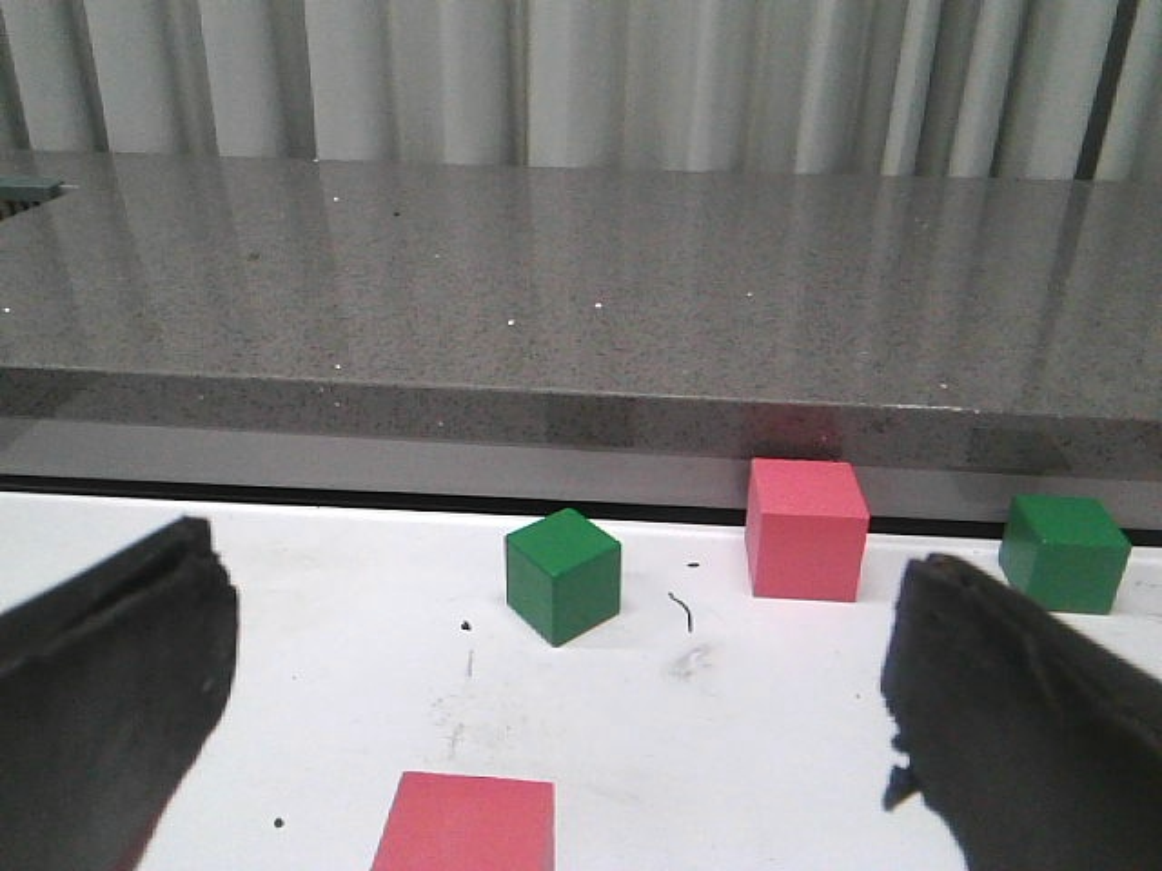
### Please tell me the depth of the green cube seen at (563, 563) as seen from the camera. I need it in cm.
47.5 centimetres.

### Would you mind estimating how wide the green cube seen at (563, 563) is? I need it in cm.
7.3 centimetres.

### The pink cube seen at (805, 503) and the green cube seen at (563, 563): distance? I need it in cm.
14.3 centimetres.

